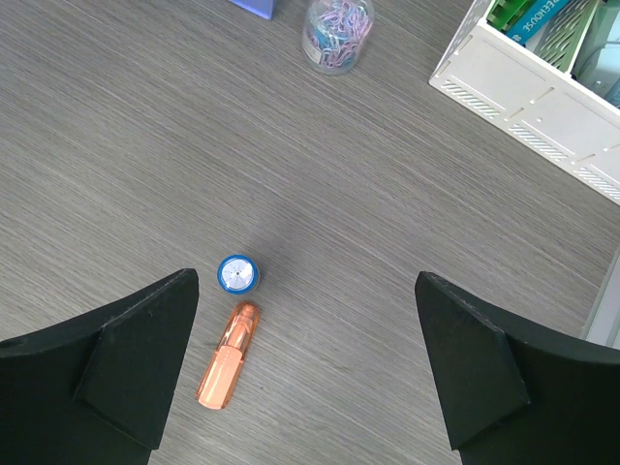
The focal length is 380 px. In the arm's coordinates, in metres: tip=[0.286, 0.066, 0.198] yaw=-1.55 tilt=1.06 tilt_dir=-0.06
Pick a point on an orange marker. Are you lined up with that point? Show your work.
Orange marker: pixel (218, 383)
Spot straight below the gripper: (277, 291)
Offset right in the picture ≈ -0.046 m
Offset up in the picture ≈ -0.073 m
Picture right, in the arm's axes = (cos(yaw), sin(yaw)) = (cos(-1.55), sin(-1.55)) = (0.021, -1.000)
Picture up, in the arm's axes = (-sin(yaw), cos(yaw)) = (1.000, 0.021)
Move = offset right * picture right + offset up * picture up = -0.046 * (0.021, -1.000) + (-0.073) * (1.000, 0.021) = (-0.074, 0.044) m
Goal = tip + move = (0.286, 0.066) + (-0.074, 0.044) = (0.212, 0.110) m
Distance to move = sqrt((-0.074)^2 + 0.044^2) = 0.086 m
Lined up (within 0.02 m)? 0.086 >= 0.02, so no
